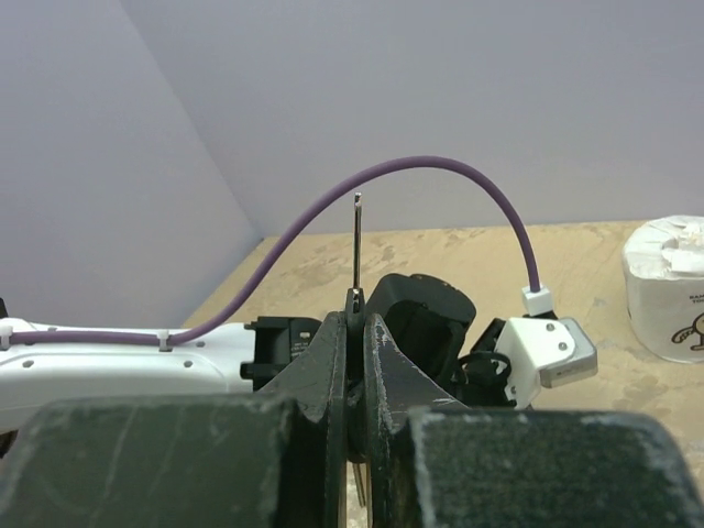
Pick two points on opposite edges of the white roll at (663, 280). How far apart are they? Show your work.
True size ≈ 14.6 cm
Edges: (663, 219), (663, 356)
Size in pixels = 356 - 219 = 137 px
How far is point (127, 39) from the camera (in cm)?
83.6
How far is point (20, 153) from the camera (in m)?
0.70
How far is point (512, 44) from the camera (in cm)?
56.4
